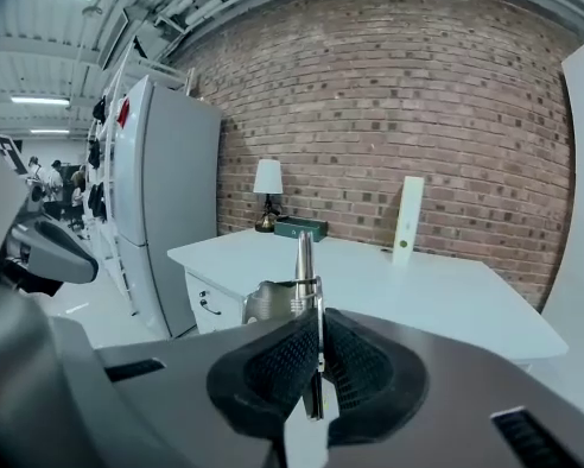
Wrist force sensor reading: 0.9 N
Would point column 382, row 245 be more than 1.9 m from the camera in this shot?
no

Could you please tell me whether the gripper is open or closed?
The gripper is closed around a shiny metal object.

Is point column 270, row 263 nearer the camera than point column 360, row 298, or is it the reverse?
point column 360, row 298

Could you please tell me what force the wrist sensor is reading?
0.9 N

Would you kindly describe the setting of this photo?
Indoors, beside a brick wall.

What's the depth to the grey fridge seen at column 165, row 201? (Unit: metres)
0.91 m

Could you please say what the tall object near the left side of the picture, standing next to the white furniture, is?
It appears to be a tall, pale grey fridge.

